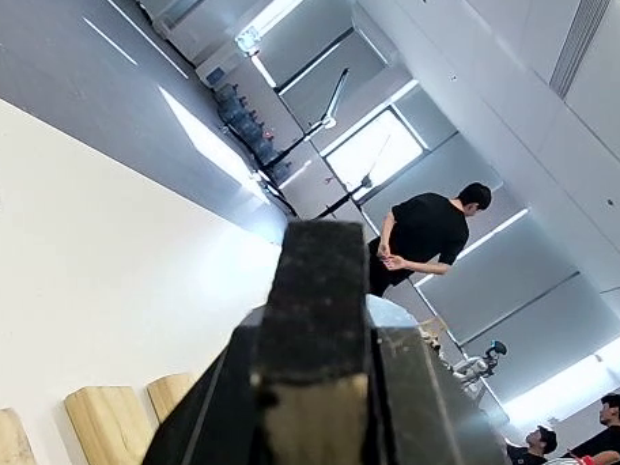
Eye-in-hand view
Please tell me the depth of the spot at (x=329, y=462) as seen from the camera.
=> 5.9 cm
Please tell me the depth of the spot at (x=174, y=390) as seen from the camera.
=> 30.5 cm
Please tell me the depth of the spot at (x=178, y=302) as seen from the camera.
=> 44.5 cm
